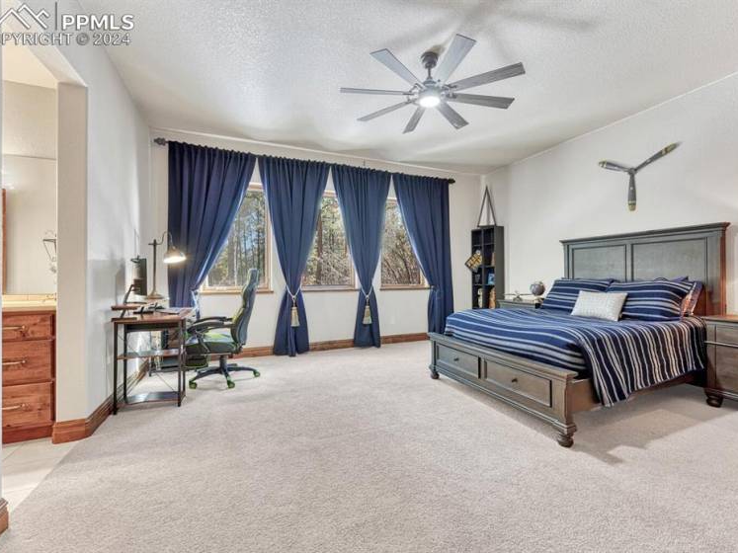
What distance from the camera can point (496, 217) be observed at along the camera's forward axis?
6.21 m

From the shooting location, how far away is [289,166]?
199 inches

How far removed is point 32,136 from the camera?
3.10 m

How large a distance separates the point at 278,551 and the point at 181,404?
2.09m

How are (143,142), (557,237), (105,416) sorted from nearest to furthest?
(105,416) < (143,142) < (557,237)

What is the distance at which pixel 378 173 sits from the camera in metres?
5.58

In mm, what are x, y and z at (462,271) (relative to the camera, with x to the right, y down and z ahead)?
(1660, -96, 6353)

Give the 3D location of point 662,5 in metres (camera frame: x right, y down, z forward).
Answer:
(1.96, -1.81, 2.37)

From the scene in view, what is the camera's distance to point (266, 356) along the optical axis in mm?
4933

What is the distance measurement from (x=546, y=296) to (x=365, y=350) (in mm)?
2548

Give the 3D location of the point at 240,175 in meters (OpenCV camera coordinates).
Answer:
(-1.66, -1.32, 4.82)

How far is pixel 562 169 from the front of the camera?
16.2ft

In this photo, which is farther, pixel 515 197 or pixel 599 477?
pixel 515 197

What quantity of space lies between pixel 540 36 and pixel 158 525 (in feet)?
12.5

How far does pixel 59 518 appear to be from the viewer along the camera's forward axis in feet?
5.61

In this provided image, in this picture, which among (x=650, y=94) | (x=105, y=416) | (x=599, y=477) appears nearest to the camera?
(x=599, y=477)

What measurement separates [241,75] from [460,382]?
338cm

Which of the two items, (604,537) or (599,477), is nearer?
(604,537)

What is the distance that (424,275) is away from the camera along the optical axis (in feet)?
19.6

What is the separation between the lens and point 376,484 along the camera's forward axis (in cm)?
192

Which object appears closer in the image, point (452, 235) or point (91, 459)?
point (91, 459)

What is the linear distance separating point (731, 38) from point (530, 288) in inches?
132

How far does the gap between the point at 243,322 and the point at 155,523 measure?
2.23 m
